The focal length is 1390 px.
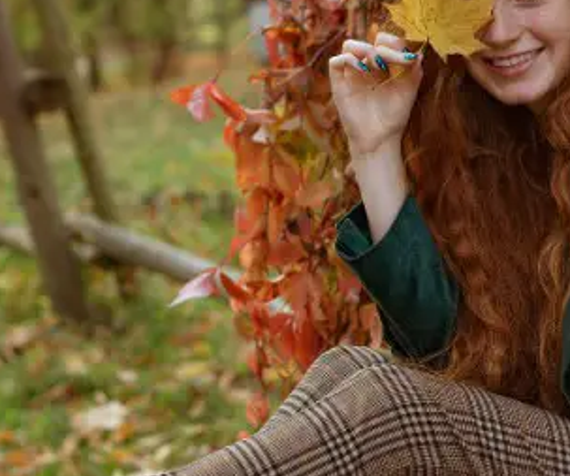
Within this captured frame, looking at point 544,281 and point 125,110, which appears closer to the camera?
point 544,281

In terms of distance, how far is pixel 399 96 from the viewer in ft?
7.62

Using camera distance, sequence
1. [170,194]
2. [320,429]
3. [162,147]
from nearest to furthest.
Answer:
[320,429]
[170,194]
[162,147]

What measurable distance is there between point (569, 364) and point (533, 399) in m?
0.21

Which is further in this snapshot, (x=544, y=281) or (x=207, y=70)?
(x=207, y=70)

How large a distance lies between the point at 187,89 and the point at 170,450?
1844 mm

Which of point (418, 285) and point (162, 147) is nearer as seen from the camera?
point (418, 285)

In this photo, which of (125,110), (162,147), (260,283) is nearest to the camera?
(260,283)

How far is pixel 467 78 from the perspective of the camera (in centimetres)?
236

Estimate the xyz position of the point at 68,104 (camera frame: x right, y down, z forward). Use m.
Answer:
(-0.97, -0.60, 6.38)

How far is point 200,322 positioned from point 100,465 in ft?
5.61

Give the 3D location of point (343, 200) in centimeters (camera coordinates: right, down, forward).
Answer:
(11, -7, 253)

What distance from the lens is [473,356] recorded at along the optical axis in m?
2.24

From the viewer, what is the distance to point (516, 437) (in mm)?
2071

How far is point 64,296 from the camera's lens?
6190 millimetres

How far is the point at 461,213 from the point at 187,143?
11503 mm

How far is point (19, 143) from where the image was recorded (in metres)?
6.24

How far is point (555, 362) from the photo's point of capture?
2.20 meters

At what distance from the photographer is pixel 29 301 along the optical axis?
671cm

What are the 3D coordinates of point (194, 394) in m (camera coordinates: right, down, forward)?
(-0.32, 0.55, 4.88)

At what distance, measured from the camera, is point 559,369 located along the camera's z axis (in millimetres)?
2155

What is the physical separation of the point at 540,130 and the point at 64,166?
11799mm

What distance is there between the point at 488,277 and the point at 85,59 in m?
25.5
